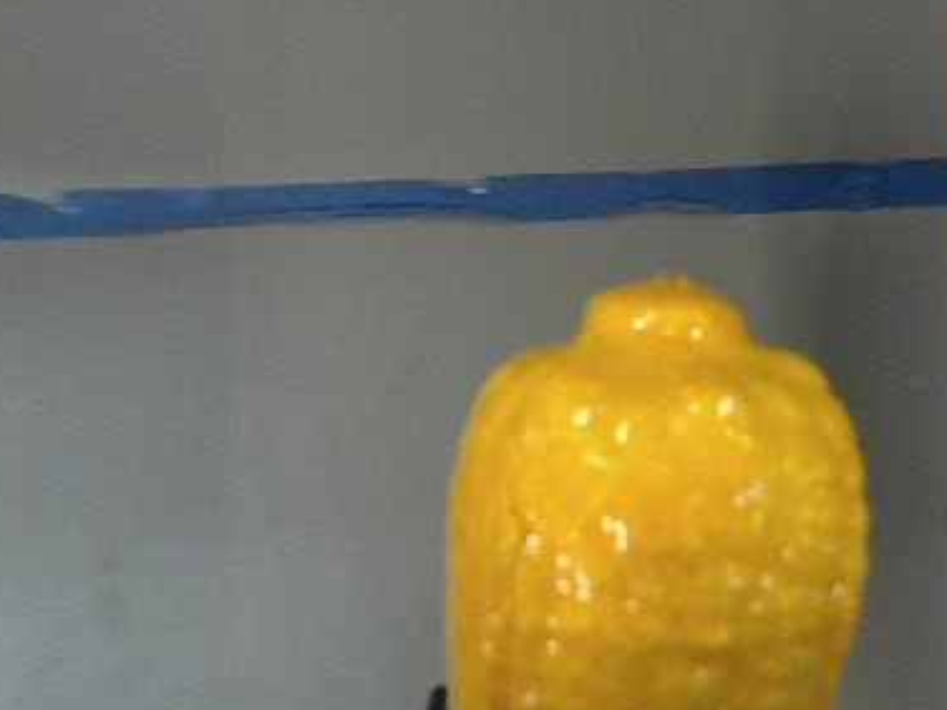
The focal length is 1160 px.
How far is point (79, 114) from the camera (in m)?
0.241
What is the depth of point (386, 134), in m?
0.241
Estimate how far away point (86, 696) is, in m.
0.252
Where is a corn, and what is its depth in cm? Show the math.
Position in the image: (658, 509)
Edges: (449, 608), (857, 608)
Apparent size = 857 - 449 = 408 px
Actual size ≈ 4.6 cm
Distance = focal length · actual size / apparent size = 1160 · 4.6 / 408 = 13.1 cm
